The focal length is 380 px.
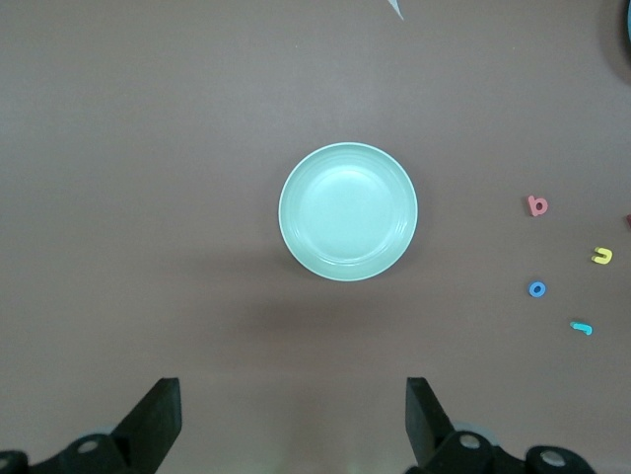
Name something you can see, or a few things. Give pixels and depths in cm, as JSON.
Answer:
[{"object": "green plate", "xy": [347, 211], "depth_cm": 56.3}]

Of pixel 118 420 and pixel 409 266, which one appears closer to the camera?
pixel 409 266

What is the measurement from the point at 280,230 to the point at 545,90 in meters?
0.430

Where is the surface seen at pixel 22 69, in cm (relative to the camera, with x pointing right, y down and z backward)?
(-40.9, -23.7, -52.4)

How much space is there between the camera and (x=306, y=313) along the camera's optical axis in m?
0.596

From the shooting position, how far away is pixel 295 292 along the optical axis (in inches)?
23.20

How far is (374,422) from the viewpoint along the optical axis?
632 millimetres

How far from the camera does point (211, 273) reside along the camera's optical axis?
58.2 cm

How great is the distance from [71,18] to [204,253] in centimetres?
36.3

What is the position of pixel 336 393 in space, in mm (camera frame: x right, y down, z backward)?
(30, 248, -621)

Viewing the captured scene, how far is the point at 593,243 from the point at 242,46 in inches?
23.42

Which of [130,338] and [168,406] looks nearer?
[168,406]

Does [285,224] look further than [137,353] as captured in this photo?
No

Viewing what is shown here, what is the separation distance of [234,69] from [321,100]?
0.421 feet

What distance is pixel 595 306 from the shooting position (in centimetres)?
60.1

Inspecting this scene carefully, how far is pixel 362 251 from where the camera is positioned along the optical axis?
571 mm

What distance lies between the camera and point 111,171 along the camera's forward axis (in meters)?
0.552

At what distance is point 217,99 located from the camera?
1.755ft
